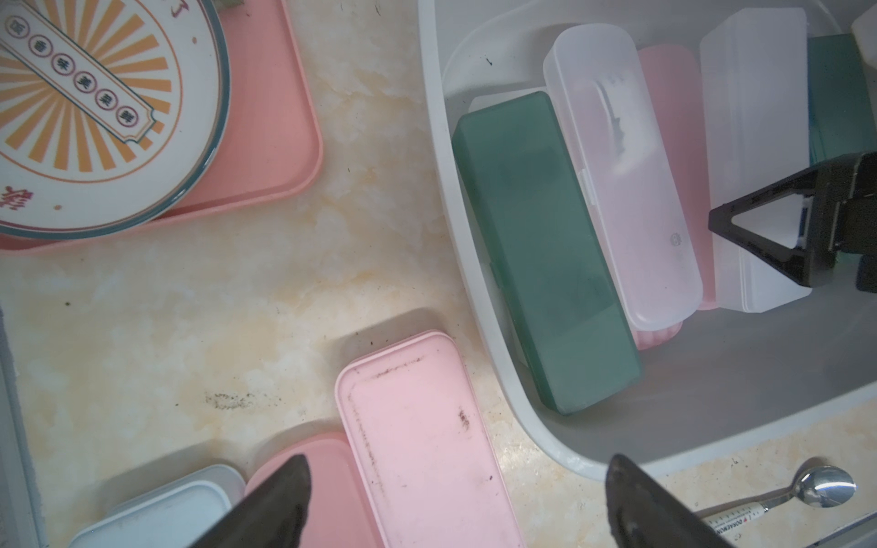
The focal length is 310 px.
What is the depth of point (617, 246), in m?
0.220
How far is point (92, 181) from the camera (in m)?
0.199
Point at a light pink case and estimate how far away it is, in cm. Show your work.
Location: (403, 392)
Edge pixels: (363, 477), (487, 435)
Size in the image = √((487 - 363)² + (477 - 435)²) = 131 px
Physical size ≈ 8.7 cm
Distance from the camera = focal length · physical size / size in the image = 310 · 8.7 / 131 = 20.6 cm
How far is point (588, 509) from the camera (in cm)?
25.6
